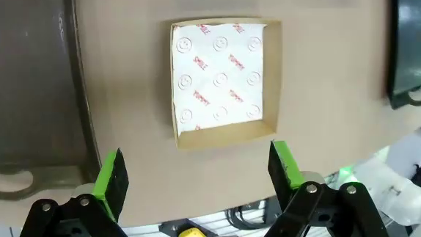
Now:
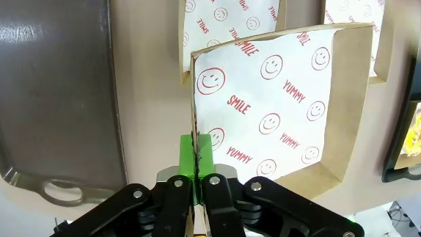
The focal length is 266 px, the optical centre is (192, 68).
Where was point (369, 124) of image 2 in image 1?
[367, 37]
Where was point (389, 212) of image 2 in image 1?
[386, 162]
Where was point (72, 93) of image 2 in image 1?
[14, 18]
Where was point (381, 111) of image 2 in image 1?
[374, 23]
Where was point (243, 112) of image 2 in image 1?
moved
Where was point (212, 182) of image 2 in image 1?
on the gripper
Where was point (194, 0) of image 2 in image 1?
out of view
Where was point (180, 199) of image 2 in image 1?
on the gripper
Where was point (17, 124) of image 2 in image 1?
out of view
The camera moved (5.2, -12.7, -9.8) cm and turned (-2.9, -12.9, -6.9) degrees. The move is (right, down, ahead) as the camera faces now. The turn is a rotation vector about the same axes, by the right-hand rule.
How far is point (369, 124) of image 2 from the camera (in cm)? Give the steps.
Match in image 1: (367, 37)
Lens distortion: too large to triangulate
Estimated depth ≈ 39.1 cm
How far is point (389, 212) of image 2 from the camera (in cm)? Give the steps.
Match in image 1: (386, 162)
Lens distortion: too large to triangulate
Estimated depth ≈ 59.7 cm
